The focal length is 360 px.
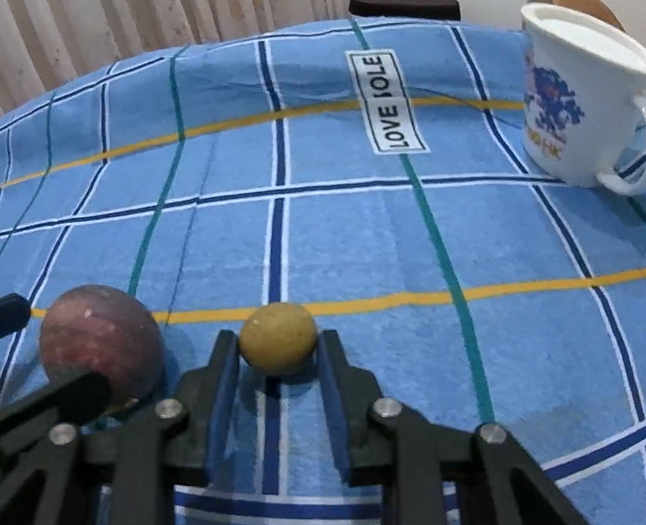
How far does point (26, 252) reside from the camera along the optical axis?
0.622 feet

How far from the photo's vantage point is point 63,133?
25.4 cm

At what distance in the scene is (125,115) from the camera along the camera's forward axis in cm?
24.6

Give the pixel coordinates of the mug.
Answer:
(580, 100)

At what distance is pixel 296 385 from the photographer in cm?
12.3

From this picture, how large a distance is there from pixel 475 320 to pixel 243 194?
0.14 m

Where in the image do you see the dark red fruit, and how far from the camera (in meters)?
(100, 343), 0.096 meters

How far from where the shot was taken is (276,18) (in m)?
1.54

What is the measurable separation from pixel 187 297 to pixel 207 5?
4.796 feet

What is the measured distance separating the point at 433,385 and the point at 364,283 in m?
0.05

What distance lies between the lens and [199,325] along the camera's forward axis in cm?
14.4

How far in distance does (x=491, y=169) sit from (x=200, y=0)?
1.42 meters

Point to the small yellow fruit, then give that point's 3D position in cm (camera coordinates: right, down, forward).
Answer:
[278, 339], at (-1.4, 2.4, 11.0)

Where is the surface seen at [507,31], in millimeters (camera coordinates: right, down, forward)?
(166, -191, 224)

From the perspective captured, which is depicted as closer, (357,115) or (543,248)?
(543,248)

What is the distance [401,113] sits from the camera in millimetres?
231

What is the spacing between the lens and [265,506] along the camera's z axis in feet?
0.31

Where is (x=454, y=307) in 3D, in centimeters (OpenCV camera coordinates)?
(5.4, 1.8, 13.7)

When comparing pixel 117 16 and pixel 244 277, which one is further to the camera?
pixel 117 16

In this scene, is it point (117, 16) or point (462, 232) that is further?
point (117, 16)
